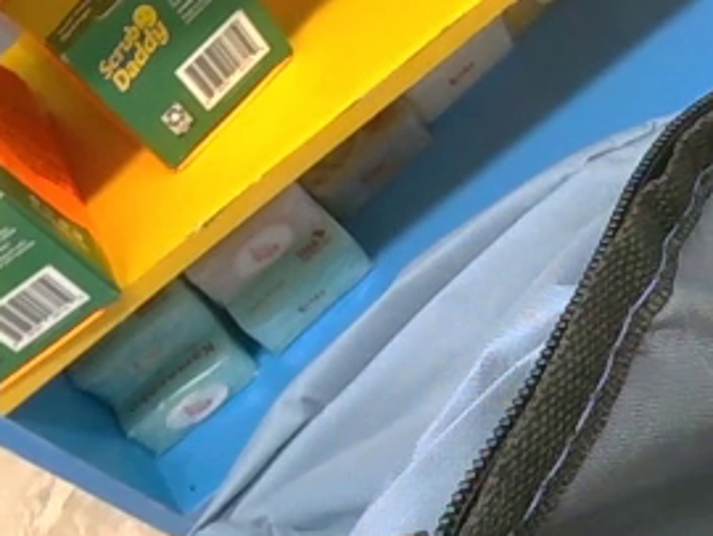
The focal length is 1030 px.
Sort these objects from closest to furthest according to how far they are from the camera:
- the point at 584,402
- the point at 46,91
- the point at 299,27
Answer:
the point at 584,402 < the point at 299,27 < the point at 46,91

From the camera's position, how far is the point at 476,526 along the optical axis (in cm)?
12.6

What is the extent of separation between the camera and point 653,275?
0.478 ft

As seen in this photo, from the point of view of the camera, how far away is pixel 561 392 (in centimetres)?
13.5

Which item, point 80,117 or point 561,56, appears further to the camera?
point 561,56

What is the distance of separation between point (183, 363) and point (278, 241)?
0.076 m

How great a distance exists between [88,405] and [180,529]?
0.075 metres

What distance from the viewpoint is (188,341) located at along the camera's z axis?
51.7cm

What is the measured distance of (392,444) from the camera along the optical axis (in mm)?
431

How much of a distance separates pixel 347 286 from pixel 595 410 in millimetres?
396

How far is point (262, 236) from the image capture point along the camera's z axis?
0.517 metres

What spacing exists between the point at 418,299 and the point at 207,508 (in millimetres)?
155

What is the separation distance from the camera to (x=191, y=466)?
523mm

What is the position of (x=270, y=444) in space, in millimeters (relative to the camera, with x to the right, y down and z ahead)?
(-39, 82, 477)

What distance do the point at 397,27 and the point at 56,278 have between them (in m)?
0.161

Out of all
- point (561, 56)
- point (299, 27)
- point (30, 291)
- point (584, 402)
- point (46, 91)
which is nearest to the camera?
point (584, 402)

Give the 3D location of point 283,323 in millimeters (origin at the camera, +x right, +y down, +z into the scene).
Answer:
(-35, 29, 530)

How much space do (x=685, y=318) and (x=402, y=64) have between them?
0.277 m

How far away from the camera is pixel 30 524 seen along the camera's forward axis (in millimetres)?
572

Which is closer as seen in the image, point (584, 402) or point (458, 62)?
point (584, 402)

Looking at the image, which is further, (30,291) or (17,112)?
(17,112)

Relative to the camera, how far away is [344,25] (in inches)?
17.09

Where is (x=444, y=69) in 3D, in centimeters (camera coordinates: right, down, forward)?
(4.8, -10.3, 55.9)
